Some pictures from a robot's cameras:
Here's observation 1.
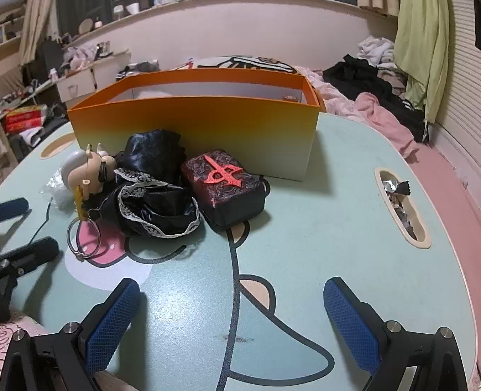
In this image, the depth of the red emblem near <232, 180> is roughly 13 centimetres.
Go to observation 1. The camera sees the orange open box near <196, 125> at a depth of 15 centimetres.
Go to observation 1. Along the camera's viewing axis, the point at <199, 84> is 25 centimetres out.
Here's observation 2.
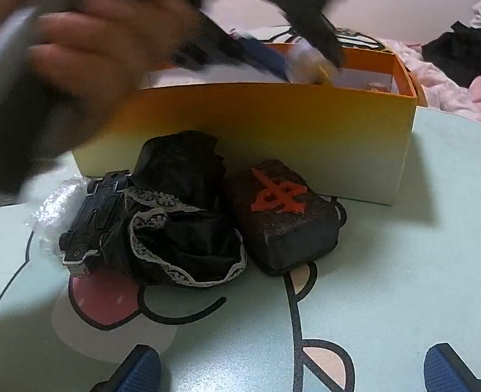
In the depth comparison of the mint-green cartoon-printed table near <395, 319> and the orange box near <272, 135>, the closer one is the mint-green cartoon-printed table.
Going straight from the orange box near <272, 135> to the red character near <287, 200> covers 4 centimetres.
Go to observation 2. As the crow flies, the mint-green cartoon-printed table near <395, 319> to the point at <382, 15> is 140 centimetres.
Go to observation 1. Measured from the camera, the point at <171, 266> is 12 centimetres away.
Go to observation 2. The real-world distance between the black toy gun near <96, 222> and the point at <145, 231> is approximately 3 centimetres.
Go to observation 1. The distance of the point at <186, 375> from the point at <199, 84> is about 29 centimetres.
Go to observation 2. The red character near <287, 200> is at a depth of 14 centimetres.
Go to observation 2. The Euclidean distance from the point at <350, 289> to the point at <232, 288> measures 5 centimetres.
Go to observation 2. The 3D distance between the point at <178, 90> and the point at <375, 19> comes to 134 centimetres.
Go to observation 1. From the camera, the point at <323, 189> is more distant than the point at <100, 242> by 5 centimetres.
